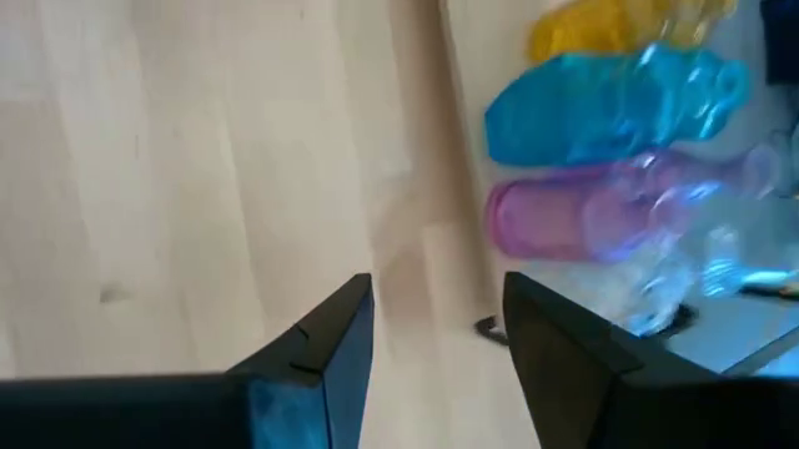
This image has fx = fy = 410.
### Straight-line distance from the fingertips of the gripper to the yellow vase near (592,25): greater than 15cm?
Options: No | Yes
Yes

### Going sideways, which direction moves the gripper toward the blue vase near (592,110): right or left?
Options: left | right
right

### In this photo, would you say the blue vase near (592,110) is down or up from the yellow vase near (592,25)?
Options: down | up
down

